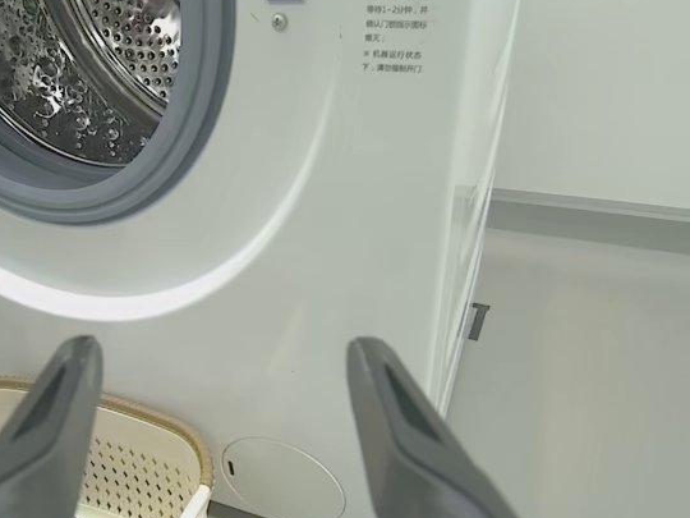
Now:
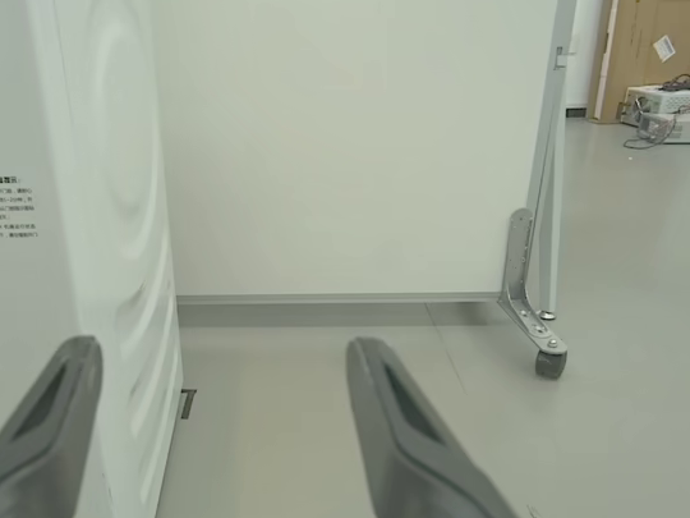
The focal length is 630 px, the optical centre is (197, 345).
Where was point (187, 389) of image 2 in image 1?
[479, 303]
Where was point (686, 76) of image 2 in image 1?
out of view
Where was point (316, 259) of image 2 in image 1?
out of view
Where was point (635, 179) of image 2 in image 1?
out of view
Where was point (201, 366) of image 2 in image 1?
[496, 278]
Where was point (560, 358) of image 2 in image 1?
out of view
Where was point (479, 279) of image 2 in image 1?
out of view
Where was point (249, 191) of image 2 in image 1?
[619, 55]
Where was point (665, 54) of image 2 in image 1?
out of view
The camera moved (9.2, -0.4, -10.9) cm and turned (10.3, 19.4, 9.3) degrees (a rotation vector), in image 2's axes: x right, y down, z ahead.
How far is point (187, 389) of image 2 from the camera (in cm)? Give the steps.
In image 1: (479, 303)
Lens distortion: small
Without the rotation = (479, 303) rotated by (-10.3, -19.4, -9.3) degrees = (249, 391)
Parallax in x = 249 - 187 = 62 px
Pixels from centre = 249 - 197 = 52 px
Depth = (focal length * move right - pixels from centre * move ahead) / parallax = (630 * 9.2 - 52 * (-10.9)) / 62 = (5796 - (-566.8)) / 62 = 6362.8 / 62 = 102.6 cm
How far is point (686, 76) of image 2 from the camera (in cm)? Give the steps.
In image 1: out of view, so can't triangulate
Depth ≈ 253.5 cm
